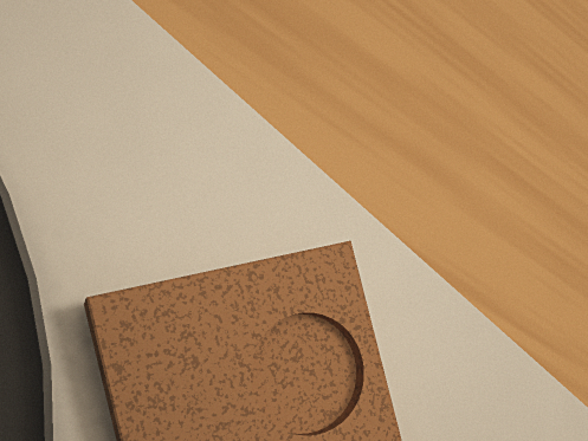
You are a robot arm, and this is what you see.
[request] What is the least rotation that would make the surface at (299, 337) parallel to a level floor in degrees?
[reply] 0
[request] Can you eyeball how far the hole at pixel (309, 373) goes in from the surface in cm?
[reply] 0.5
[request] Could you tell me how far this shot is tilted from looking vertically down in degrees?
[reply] 24
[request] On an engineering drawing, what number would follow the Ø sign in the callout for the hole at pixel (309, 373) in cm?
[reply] 3.1
